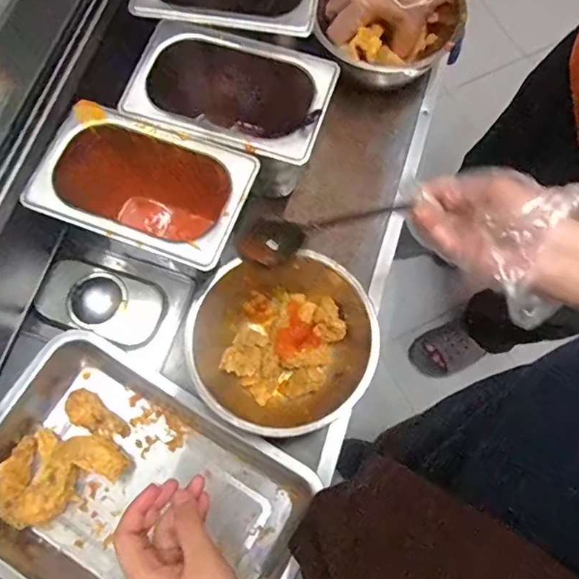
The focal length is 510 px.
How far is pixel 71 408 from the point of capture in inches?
19.50

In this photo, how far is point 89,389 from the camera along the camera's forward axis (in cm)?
52.0

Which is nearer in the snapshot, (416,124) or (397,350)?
(416,124)

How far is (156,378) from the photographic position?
486 mm

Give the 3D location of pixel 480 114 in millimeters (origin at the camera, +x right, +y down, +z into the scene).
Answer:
(593, -542, 1594)

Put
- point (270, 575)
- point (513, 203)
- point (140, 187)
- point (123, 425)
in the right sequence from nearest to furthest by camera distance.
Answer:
point (513, 203) → point (270, 575) → point (123, 425) → point (140, 187)

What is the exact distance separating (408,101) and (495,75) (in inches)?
44.30

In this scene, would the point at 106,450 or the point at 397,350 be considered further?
the point at 397,350

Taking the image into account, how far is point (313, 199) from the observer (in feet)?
1.93

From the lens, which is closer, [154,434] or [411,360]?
[154,434]

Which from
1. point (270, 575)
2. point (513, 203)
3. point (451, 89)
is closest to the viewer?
point (513, 203)

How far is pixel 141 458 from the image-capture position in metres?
0.50

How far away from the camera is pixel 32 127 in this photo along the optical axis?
1.647ft

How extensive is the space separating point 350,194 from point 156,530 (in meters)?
0.40

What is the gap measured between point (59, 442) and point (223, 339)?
0.605 ft

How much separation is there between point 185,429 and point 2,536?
186mm

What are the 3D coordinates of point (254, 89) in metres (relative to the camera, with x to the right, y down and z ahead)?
(-0.036, -0.206, 0.536)

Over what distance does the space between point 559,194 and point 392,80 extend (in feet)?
1.10

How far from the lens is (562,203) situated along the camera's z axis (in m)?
0.33

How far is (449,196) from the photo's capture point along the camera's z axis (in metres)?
0.40

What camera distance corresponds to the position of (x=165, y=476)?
1.618 ft

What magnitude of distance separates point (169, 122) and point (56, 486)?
1.112 ft

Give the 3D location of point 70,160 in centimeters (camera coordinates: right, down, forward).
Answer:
(-22.4, -13.1, 53.2)
